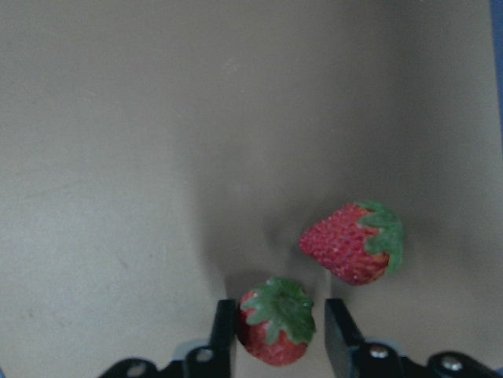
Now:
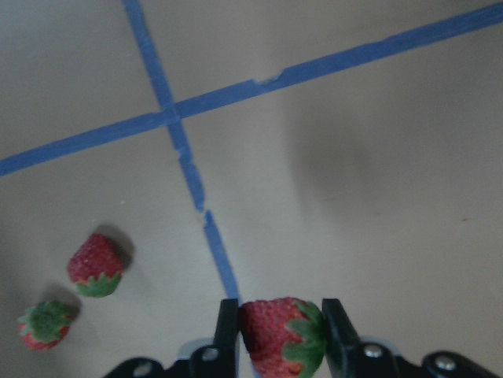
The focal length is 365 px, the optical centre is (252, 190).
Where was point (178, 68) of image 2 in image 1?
out of view
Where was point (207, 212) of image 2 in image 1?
out of view
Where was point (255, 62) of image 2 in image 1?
out of view
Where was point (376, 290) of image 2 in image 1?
out of view
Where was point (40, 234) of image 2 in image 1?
out of view
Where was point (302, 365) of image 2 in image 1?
moved
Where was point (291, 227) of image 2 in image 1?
out of view
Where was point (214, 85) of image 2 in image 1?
out of view
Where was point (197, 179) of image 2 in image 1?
out of view
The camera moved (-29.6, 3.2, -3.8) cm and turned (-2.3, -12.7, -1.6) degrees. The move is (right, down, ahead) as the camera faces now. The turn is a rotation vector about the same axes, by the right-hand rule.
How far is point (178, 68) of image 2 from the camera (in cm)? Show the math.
Match in image 1: out of view, so can't triangulate
Estimated depth ≈ 21.0 cm
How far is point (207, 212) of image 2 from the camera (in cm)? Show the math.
Match in image 1: out of view, so can't triangulate
Estimated depth ≈ 23.2 cm
